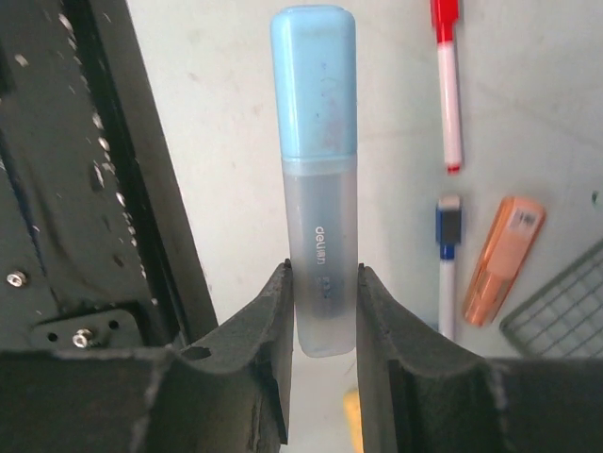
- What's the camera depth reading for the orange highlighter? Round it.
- roughly 0.24 m
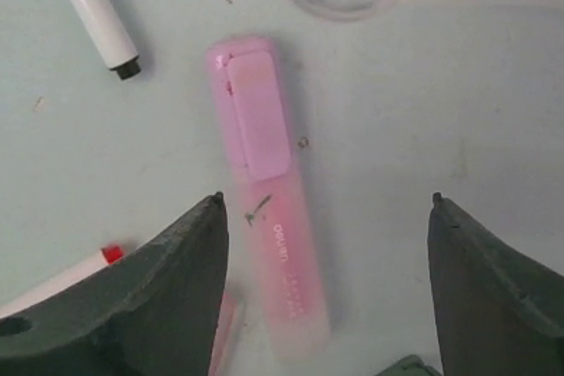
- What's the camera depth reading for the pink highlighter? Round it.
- roughly 0.19 m
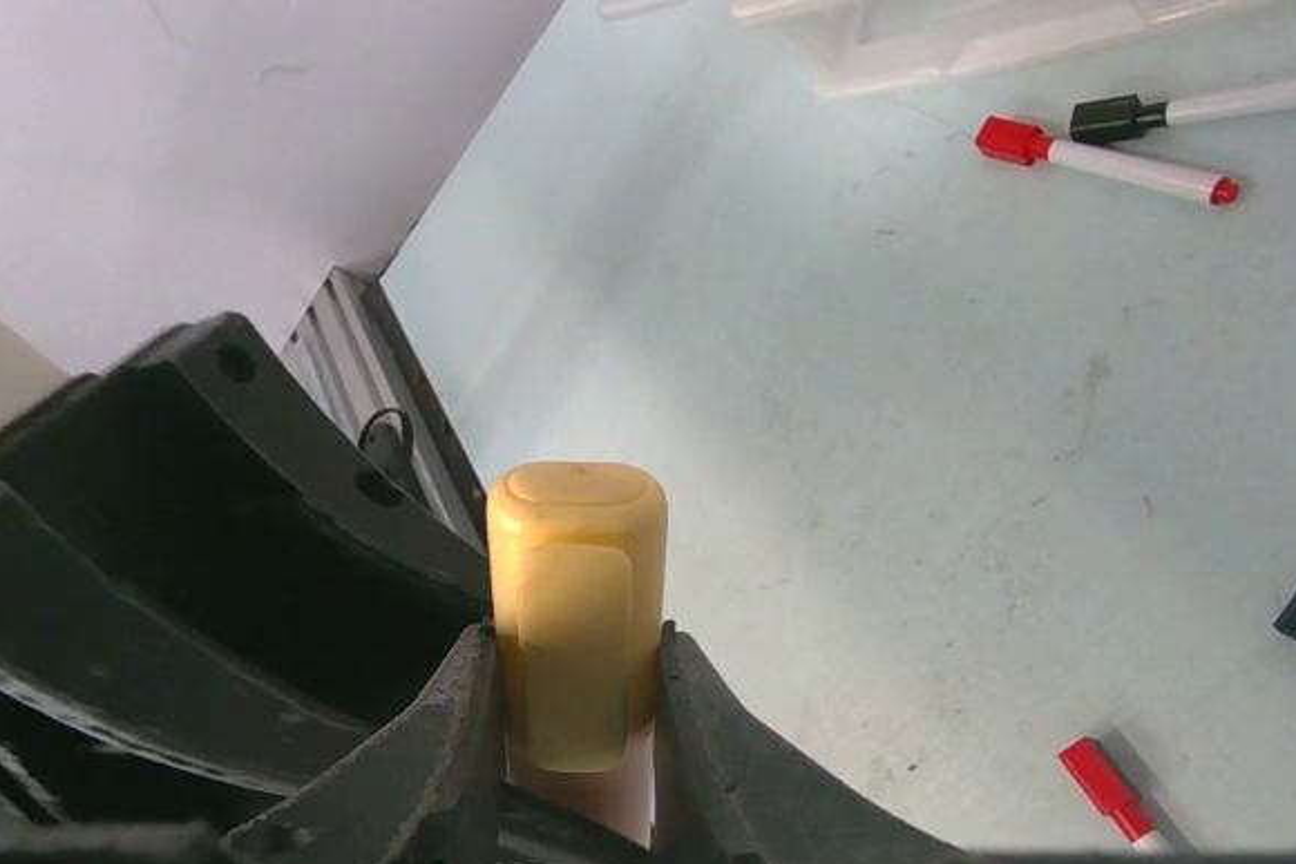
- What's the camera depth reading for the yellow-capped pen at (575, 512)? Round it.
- roughly 0.12 m
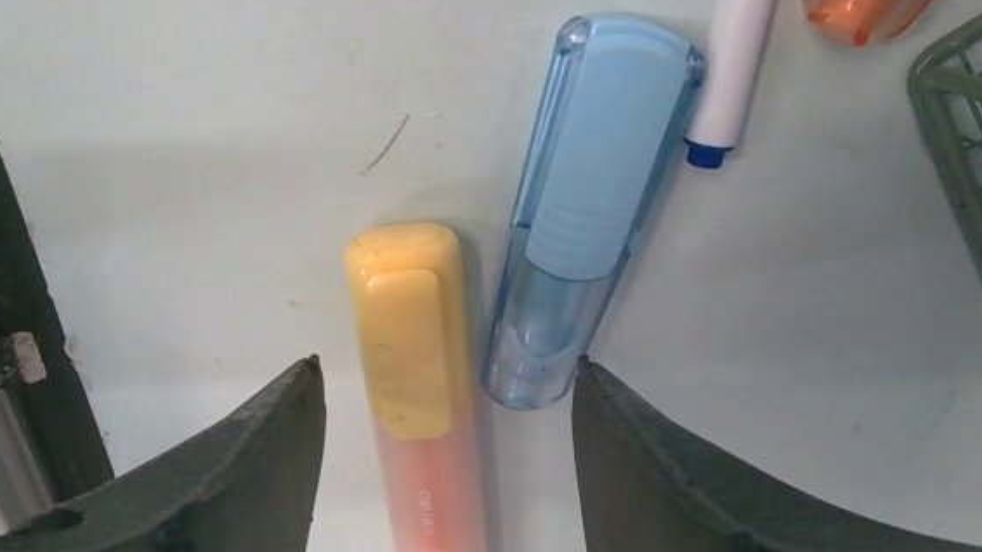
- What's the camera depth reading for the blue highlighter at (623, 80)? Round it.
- roughly 0.13 m
